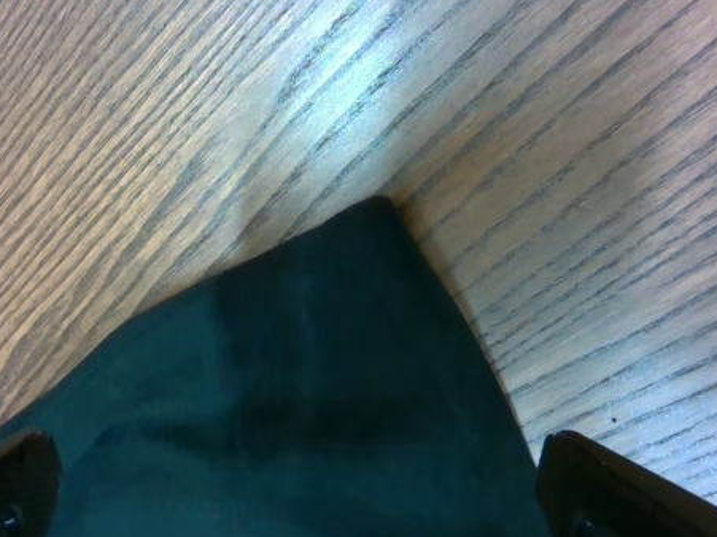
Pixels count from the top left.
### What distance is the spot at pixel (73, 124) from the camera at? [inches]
Maybe 6.5 in.

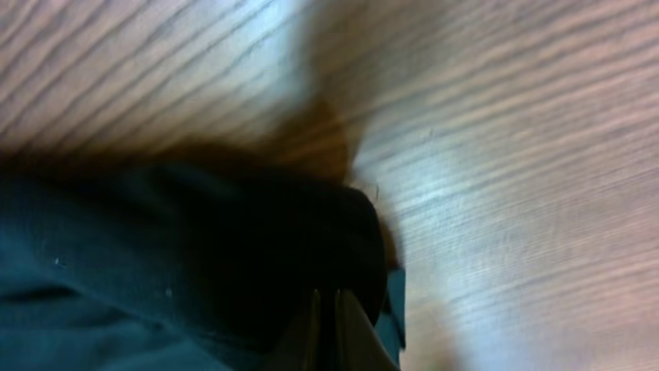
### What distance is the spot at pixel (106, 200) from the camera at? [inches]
Maybe 7.3 in.

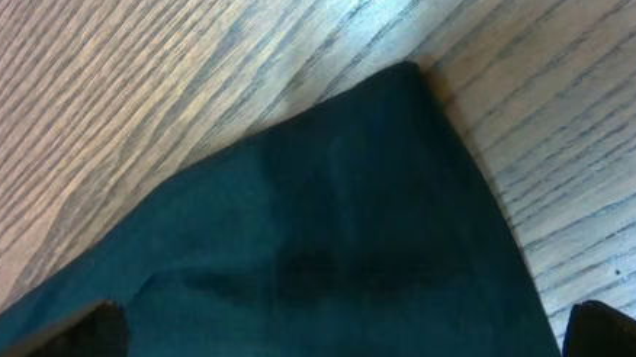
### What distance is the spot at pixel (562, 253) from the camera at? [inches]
Maybe 6.2 in.

